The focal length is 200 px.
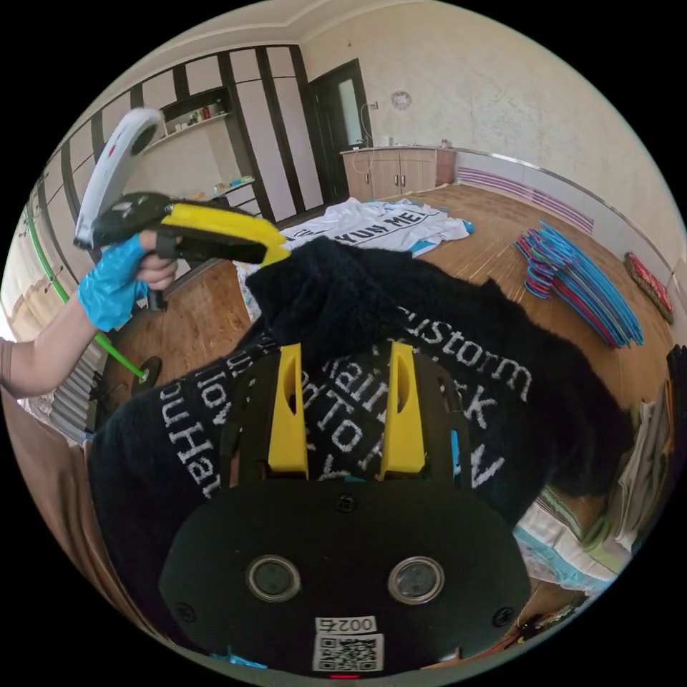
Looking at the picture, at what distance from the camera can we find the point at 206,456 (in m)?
0.21

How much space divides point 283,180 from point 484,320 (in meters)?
3.66

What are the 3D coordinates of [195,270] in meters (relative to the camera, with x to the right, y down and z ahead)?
(-2.334, -1.175, 2.468)

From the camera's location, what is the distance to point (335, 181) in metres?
2.82

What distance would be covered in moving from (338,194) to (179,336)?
336.5 cm

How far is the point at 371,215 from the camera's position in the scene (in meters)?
0.82

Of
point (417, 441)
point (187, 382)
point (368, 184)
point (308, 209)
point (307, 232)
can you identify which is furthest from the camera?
point (308, 209)

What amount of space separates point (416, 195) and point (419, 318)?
1.41 metres

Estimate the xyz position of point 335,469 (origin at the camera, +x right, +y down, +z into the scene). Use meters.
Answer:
(-0.011, 0.154, 0.222)

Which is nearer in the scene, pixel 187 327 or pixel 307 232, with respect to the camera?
pixel 307 232

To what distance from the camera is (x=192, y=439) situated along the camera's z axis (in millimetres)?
217

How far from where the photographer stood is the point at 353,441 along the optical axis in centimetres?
23.8

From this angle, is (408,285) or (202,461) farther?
(408,285)

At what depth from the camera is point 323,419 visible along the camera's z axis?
0.26 m

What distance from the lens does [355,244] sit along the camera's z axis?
0.62 meters

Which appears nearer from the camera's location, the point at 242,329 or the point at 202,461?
the point at 202,461

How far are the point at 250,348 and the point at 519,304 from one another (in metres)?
0.56

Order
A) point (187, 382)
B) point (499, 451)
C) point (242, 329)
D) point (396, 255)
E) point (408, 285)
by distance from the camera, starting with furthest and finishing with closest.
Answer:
point (242, 329) → point (396, 255) → point (408, 285) → point (187, 382) → point (499, 451)

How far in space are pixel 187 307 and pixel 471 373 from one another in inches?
109.15

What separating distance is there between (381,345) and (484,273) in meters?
0.41

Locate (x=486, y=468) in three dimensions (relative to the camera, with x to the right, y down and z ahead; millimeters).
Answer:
(165, 143, 172)

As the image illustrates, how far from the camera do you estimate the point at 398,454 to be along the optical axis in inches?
2.43

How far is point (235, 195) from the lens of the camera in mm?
2234
